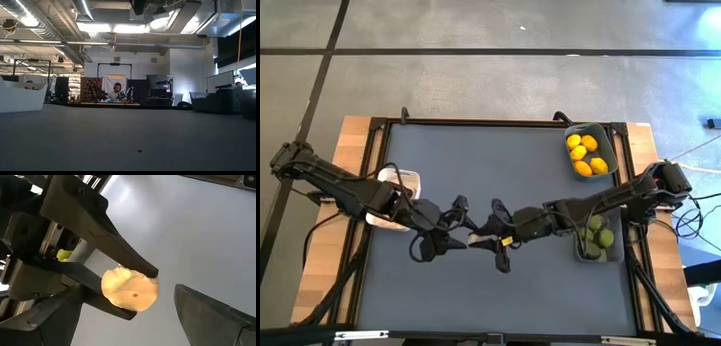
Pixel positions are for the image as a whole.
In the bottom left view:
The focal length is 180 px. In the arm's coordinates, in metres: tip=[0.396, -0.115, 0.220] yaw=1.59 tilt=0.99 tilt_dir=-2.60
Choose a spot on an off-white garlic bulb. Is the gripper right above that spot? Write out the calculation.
Off-white garlic bulb: pixel (130, 288)
Where the gripper would land: (130, 290)
Error right in the picture ≈ 0.009 m
Error up in the picture ≈ -0.003 m
Picture right, in the arm's axes = (cos(yaw), sin(yaw)) = (cos(1.59), sin(1.59)) = (-0.019, 1.000)
Picture up, in the arm's axes = (-sin(yaw), cos(yaw)) = (-1.000, -0.019)
Move = error right × picture right + error up × picture up = 0.009 × (-0.019, 1.000) + (-0.003) × (-1.000, -0.019) = (0.003, 0.009) m
Target = tip + move = (0.396, -0.115) + (0.003, 0.009) = (0.399, -0.106) m
Distance to move = √(0.003² + 0.009²) = 0.009 m
Lined up (within 0.02 m)? 0.009 < 0.02, so yes
